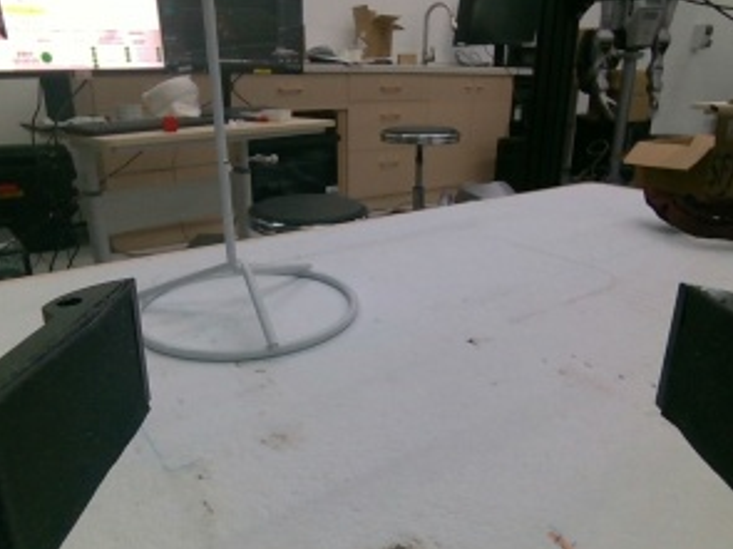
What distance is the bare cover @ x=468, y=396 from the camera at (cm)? 24.5
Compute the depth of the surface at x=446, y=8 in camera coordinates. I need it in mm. 3502
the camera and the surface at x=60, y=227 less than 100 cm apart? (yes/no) no
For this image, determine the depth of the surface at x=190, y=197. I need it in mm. 1945
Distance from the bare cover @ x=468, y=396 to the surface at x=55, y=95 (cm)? 173.2
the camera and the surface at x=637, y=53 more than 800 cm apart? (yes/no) no
